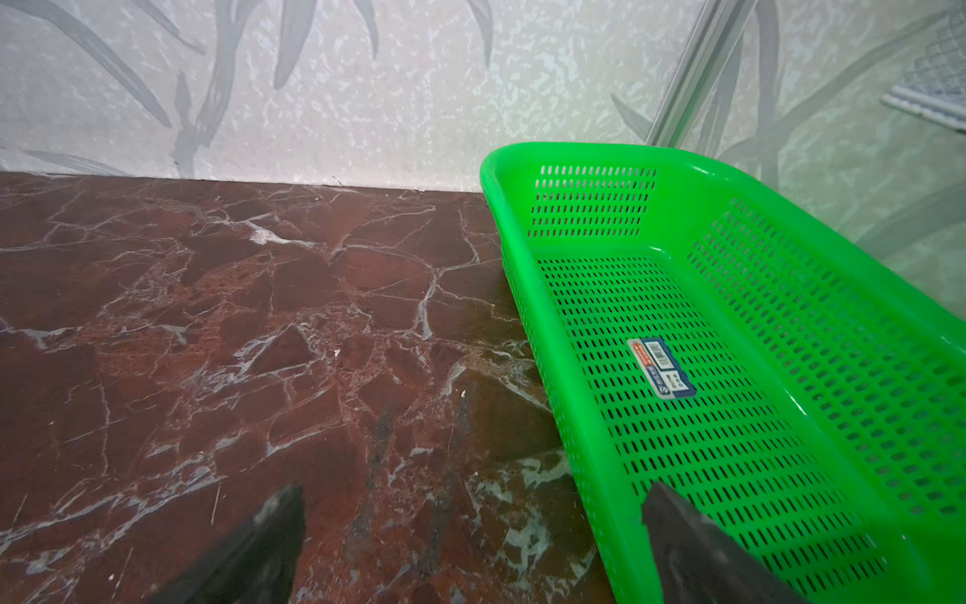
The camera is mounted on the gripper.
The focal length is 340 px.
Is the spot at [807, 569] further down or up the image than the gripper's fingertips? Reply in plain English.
In the image, the spot at [807, 569] appears further down.

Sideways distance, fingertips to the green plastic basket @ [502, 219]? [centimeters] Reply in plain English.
With respect to the gripper tips, the lateral displacement of the green plastic basket @ [502, 219] is 2.4 centimeters to the right.

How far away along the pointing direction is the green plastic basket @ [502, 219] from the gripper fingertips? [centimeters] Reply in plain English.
Counting only the direction the gripper points, the green plastic basket @ [502, 219] is ahead of the jaw tips by 16.6 centimeters.

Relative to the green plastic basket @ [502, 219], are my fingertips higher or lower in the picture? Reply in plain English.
In the picture, the fingertips appear lower than the green plastic basket @ [502, 219].

